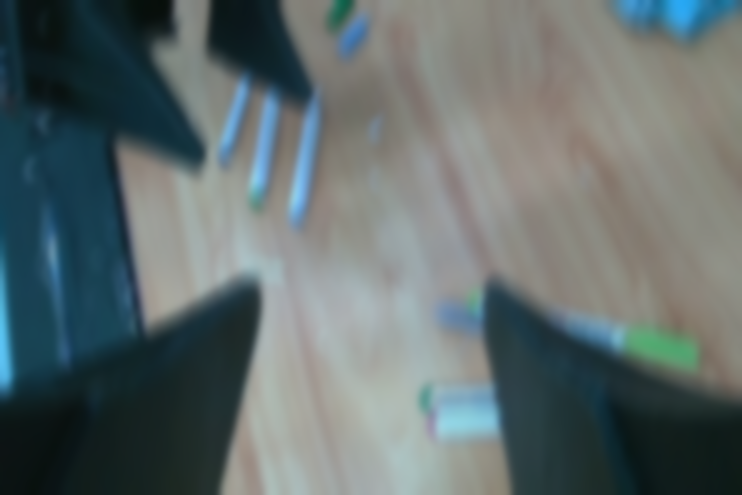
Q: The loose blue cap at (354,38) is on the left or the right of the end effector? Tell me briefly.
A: The loose blue cap at (354,38)? left.
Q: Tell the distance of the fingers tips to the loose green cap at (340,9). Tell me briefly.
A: That's about 13.5 in.
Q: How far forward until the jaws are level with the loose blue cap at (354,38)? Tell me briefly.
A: Still 12.0 in.
